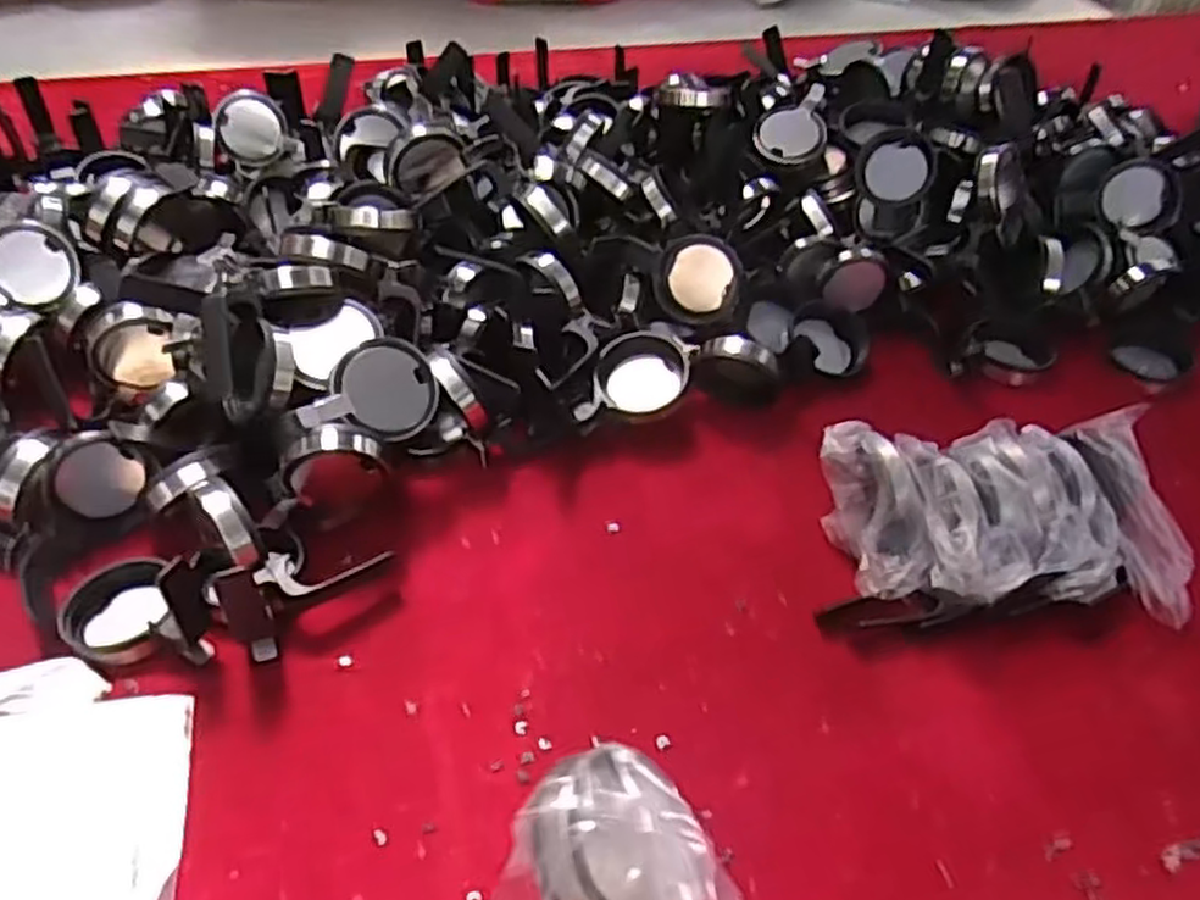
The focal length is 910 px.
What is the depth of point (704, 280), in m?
0.751
